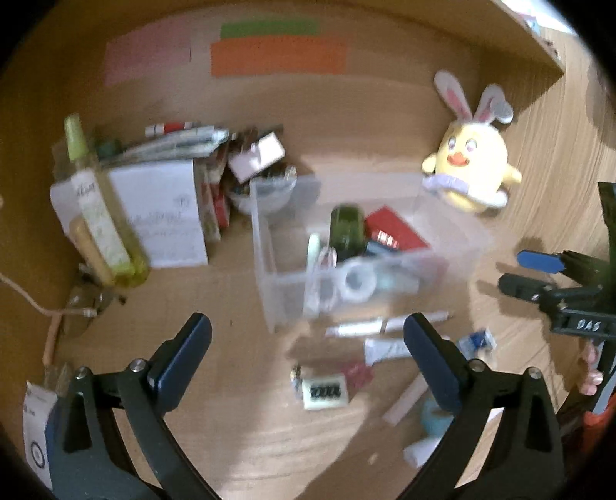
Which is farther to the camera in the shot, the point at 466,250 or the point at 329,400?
the point at 466,250

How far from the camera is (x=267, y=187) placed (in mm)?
284

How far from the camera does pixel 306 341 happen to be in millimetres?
206

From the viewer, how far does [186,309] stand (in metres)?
0.225

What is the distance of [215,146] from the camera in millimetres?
228

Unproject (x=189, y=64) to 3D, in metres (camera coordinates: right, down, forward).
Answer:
(-0.171, -0.269, 0.232)

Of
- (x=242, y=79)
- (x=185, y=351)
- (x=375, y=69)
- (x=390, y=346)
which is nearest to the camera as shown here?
(x=185, y=351)

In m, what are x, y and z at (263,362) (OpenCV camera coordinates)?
(-0.039, 0.100, 0.188)

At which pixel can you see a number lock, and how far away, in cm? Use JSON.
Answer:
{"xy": [325, 392], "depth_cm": 15.5}

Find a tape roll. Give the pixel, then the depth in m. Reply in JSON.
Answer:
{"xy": [356, 280], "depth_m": 0.189}

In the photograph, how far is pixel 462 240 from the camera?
0.261 m

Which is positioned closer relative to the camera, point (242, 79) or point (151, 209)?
point (151, 209)

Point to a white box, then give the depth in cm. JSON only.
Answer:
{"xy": [161, 215], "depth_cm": 22.7}

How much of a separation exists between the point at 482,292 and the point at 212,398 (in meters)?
0.328

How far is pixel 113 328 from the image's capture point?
7.56 inches

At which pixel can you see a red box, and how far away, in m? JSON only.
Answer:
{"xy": [396, 230], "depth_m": 0.296}

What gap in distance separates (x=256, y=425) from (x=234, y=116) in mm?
385

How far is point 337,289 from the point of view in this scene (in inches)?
7.44

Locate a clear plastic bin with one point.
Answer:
[269,246]

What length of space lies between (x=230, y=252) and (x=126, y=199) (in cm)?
14.9

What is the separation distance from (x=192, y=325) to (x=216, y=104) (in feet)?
1.084

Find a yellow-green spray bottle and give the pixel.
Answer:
[100, 215]

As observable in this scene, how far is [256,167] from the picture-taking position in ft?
0.973
